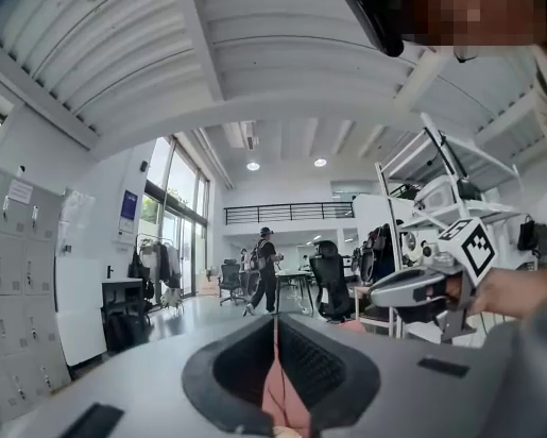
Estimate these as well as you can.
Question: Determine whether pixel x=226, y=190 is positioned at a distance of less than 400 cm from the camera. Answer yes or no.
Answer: no

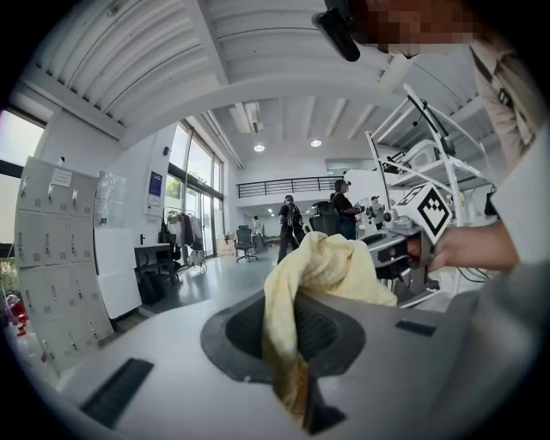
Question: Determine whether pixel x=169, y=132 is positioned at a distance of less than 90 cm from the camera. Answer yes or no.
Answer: no

